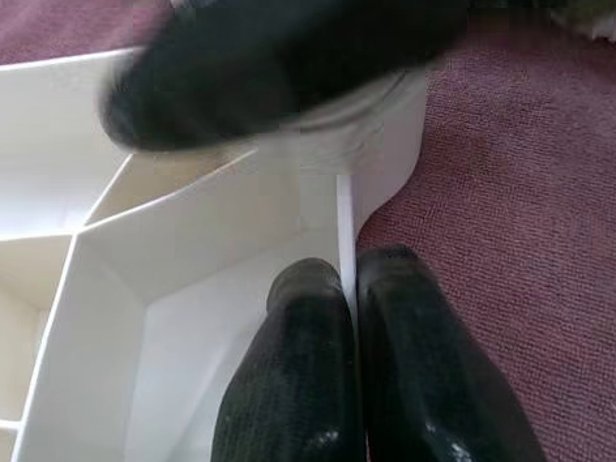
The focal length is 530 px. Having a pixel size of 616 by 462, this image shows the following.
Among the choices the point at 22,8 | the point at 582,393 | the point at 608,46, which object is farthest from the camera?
the point at 22,8

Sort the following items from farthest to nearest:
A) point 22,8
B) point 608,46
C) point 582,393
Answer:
point 22,8 → point 608,46 → point 582,393

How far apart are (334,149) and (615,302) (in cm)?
6.9

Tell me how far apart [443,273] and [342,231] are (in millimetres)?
28

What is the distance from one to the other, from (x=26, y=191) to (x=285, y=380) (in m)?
0.15

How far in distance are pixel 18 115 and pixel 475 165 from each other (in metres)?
0.14

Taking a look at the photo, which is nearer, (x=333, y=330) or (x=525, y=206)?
(x=333, y=330)

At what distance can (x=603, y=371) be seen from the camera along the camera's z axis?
4.15 inches

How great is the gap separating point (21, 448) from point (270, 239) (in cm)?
7.4

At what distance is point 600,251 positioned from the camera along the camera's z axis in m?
0.12

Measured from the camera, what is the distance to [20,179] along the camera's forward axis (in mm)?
176

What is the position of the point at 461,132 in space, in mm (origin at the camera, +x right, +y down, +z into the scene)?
(41, -26, 141)

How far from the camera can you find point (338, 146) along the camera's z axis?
0.12 meters

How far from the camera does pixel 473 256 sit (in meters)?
0.12

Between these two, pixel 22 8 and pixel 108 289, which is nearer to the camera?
pixel 108 289

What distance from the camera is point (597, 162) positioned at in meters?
0.13

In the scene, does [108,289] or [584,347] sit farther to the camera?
[108,289]

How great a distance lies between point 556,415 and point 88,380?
10.2cm

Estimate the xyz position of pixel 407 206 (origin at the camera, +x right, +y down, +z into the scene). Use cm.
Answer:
(2.5, -0.6, 13.3)

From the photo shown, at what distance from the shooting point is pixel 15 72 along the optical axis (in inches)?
6.00

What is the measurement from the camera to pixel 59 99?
15.8cm

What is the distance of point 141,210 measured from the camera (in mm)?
127

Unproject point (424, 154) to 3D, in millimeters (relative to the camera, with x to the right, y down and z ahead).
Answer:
(31, -20, 141)
